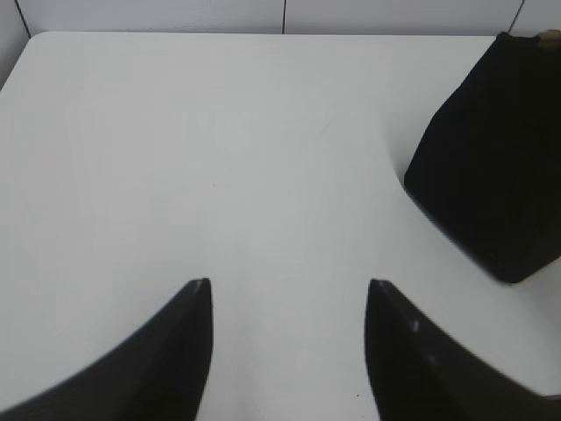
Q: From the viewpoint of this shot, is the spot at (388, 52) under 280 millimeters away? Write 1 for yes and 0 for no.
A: 0
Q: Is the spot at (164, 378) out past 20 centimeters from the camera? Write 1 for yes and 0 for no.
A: 0
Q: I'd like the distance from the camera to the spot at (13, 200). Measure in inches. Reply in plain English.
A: The spot at (13, 200) sits 16.2 inches from the camera.
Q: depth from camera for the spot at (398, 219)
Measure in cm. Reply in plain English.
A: The distance between the lens and the spot at (398, 219) is 43.5 centimeters.
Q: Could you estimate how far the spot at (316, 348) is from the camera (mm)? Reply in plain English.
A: The camera is separated from the spot at (316, 348) by 339 millimeters.
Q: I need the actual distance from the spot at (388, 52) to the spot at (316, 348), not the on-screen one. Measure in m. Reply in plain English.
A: Measured in 3D, the distance from the spot at (388, 52) to the spot at (316, 348) is 0.497 meters.
